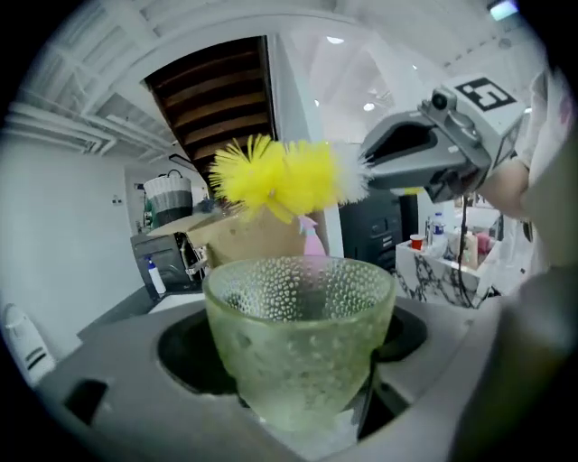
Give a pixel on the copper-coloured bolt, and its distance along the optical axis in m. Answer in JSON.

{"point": null, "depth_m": null}

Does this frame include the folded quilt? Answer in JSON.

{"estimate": false}

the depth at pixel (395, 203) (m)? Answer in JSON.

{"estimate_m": 1.026}

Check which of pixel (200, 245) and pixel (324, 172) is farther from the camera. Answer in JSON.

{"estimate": "pixel (200, 245)"}

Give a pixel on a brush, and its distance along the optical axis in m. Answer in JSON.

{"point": [284, 176], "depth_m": 0.086}

